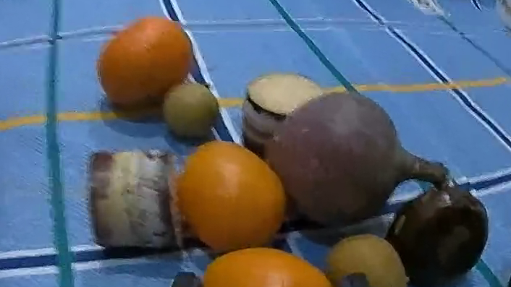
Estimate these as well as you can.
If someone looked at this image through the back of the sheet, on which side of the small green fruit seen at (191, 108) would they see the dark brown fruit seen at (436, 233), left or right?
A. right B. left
B
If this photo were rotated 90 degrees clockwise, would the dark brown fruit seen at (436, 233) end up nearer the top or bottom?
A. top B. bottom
B
